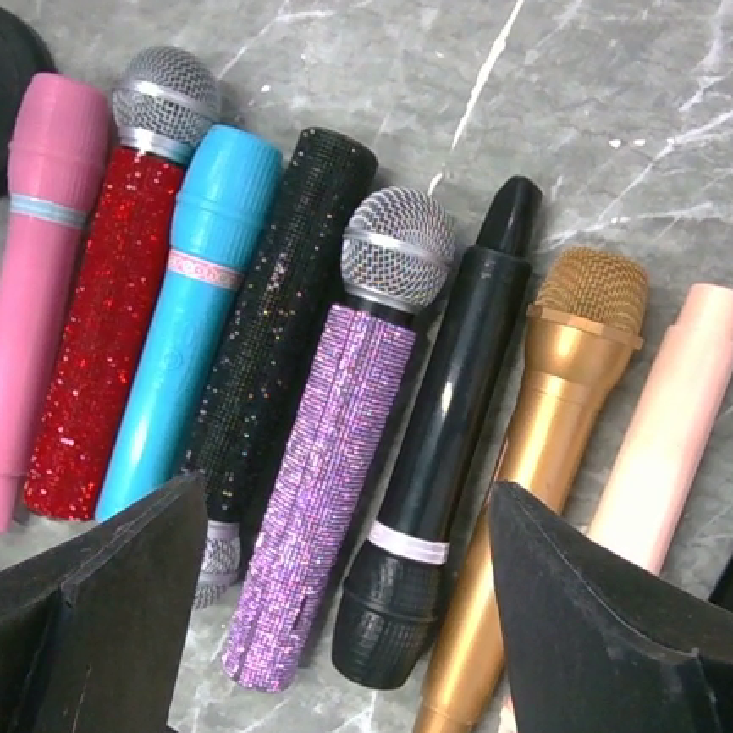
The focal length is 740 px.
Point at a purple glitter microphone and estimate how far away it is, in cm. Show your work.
Position in the image: (402, 249)
Edge pixels: (233, 678), (419, 193)
Apparent span = √((419 - 233)² + (678 - 193)²) = 519 px
True span ≈ 23.6 cm
Depth = focal length × true span / apparent span = 740 × 23.6 / 519 = 33.6 cm
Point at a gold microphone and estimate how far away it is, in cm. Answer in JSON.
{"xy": [584, 312], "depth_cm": 29.8}
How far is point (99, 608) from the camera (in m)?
0.09
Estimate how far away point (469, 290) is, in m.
0.32
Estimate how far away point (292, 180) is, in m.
0.34
